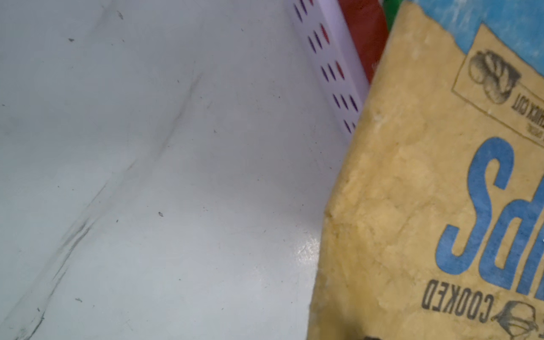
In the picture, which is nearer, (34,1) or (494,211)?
(494,211)

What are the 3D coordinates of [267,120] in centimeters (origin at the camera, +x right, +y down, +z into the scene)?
(-0.1, -2.7, 17.7)

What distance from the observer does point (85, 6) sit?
0.159m

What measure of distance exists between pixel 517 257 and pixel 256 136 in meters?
0.143

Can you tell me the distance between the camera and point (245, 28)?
0.166m

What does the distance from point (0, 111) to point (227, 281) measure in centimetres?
14.2

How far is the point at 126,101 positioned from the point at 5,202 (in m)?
0.079

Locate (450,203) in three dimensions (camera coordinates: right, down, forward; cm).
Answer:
(6.4, 1.1, 9.3)

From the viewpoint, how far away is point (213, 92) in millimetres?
171

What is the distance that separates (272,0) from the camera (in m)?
0.165

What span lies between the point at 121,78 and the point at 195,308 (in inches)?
5.43

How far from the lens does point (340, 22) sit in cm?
8.9

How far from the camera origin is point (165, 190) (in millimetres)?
179

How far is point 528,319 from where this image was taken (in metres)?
0.108

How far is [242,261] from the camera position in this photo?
0.637 feet

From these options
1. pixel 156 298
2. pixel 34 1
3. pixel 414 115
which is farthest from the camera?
pixel 156 298

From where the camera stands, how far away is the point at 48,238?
17.7 cm

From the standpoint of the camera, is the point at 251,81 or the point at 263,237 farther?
the point at 263,237

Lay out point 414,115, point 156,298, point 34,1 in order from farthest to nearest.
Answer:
point 156,298 > point 34,1 > point 414,115

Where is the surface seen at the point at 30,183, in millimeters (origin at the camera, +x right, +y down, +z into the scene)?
(-124, 8, 170)

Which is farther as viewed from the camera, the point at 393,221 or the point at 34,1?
the point at 34,1

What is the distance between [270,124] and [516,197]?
5.06 inches

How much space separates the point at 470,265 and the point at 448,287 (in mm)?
12
